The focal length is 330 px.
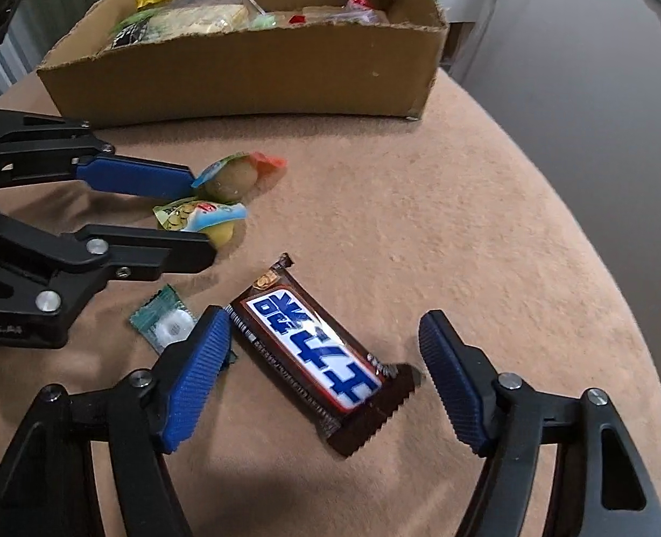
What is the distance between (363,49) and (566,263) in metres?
0.156

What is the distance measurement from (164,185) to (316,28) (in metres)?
0.103

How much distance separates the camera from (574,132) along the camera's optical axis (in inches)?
17.46

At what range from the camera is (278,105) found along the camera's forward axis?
0.172 meters

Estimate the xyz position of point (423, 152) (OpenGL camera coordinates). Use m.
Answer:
(0.053, 0.065, -0.175)

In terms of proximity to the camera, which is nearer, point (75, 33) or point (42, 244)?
point (42, 244)

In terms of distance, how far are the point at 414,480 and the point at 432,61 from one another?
0.196m

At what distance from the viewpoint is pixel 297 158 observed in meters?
0.170

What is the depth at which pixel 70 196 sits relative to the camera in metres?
0.154

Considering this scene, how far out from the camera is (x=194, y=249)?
0.393 feet

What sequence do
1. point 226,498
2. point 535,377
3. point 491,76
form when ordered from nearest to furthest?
point 226,498 → point 535,377 → point 491,76

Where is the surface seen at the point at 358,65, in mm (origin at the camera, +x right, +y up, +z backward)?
(15, 102, -145)

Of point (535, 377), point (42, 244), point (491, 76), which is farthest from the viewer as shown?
point (491, 76)

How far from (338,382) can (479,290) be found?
0.260 ft

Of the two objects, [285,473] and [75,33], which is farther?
[75,33]

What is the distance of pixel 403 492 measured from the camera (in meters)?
0.110

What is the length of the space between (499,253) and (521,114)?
58.2 cm

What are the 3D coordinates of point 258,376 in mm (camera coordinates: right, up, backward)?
(-28, -44, -127)

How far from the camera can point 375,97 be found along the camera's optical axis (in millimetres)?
168

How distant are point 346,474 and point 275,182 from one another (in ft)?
0.457

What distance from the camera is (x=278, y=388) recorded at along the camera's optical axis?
12.6 centimetres

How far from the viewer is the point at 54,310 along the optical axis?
6.7 cm

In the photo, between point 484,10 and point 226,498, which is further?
point 484,10
